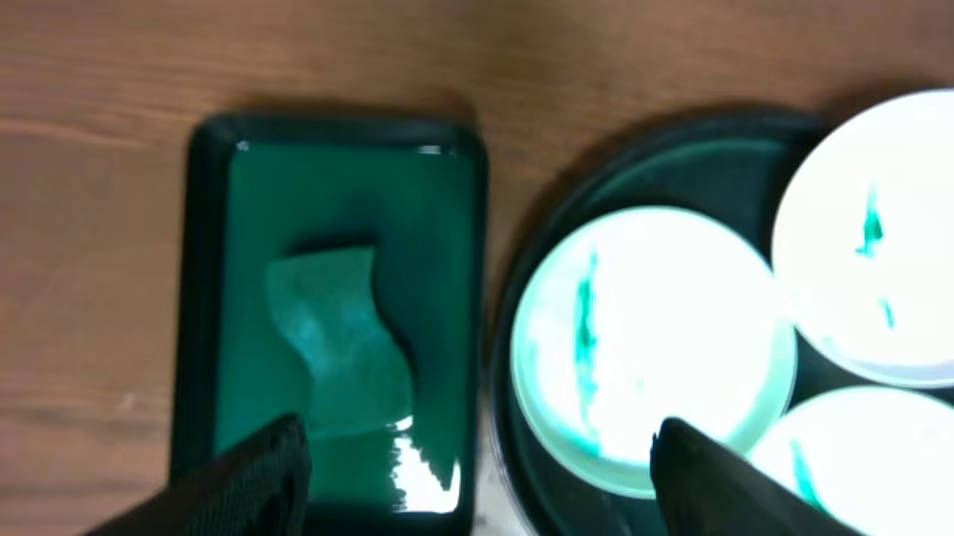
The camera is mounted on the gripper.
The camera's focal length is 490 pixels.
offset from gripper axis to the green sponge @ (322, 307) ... left 3.9 in / down 3.4 in
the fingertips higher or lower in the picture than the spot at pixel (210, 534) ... higher
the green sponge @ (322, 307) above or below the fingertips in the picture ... above
